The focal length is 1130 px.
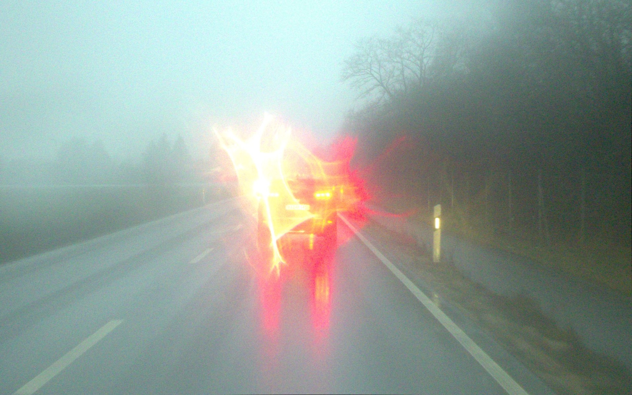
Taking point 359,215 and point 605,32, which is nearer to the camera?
point 359,215

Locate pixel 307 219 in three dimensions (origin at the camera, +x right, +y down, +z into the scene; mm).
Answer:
(-130, 540, 23765)

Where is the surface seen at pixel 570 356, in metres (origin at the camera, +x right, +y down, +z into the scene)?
(2.27, 1.43, 9.97)

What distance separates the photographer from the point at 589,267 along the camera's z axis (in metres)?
21.9

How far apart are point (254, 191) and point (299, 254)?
1.66m

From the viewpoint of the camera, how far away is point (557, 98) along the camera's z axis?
30197mm

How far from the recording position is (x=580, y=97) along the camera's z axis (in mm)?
29746

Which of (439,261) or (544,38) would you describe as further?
(544,38)

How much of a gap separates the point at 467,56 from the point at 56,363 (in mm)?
45874

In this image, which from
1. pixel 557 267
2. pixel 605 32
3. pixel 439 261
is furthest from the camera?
pixel 605 32

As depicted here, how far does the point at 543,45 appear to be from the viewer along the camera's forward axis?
29075mm

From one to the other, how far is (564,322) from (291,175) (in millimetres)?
11739

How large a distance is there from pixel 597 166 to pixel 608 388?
2265 centimetres

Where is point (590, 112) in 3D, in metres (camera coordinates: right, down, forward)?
(7.22, -2.09, 29.42)

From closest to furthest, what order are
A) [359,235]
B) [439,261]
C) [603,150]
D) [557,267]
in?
1. [439,261]
2. [557,267]
3. [359,235]
4. [603,150]

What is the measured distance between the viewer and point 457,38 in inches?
2156

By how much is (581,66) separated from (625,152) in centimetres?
497

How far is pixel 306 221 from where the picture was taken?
23.8 m

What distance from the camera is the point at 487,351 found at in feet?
32.5

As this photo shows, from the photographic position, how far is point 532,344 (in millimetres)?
10587

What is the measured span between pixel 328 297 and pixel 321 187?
2.33m

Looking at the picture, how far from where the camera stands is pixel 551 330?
39.0ft

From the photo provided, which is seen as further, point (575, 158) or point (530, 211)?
point (530, 211)
